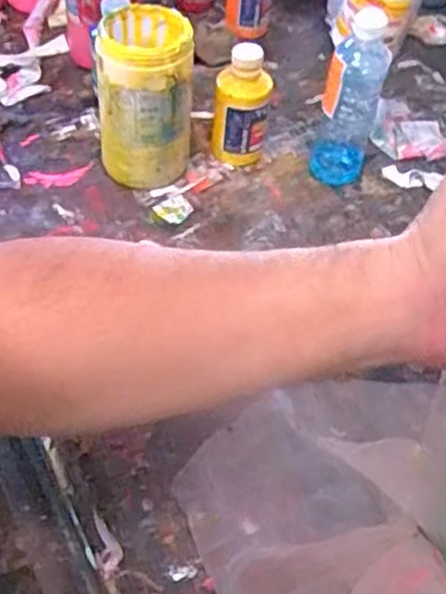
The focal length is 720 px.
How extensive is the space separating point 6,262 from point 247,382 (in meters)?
0.136

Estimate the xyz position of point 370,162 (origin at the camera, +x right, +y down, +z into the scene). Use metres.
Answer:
(0.170, -0.156, 0.837)

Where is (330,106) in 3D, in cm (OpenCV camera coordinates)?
(11.2, -19.9, 75.5)

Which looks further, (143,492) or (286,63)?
(286,63)

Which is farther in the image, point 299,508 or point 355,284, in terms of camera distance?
point 299,508

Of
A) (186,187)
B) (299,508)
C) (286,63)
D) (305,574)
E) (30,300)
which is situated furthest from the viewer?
(286,63)

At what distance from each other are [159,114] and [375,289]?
0.404m

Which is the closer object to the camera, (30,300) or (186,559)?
(30,300)

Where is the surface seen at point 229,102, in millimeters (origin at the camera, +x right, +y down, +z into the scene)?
(7, -208, 765)

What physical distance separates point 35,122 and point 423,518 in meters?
0.658

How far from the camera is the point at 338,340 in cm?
37.6

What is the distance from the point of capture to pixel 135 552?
54.1cm

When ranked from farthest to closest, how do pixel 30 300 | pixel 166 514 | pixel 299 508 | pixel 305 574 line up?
pixel 166 514, pixel 299 508, pixel 305 574, pixel 30 300

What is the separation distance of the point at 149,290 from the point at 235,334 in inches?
1.91

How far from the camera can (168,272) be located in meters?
0.370

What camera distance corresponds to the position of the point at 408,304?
37.3cm

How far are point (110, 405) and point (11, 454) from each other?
237 millimetres

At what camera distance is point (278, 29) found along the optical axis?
101.8 cm

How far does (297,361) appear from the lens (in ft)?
1.240

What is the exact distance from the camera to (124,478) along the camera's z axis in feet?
1.902

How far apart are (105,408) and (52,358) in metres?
0.040

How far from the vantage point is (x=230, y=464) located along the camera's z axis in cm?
51.6

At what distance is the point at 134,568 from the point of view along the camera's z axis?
531mm
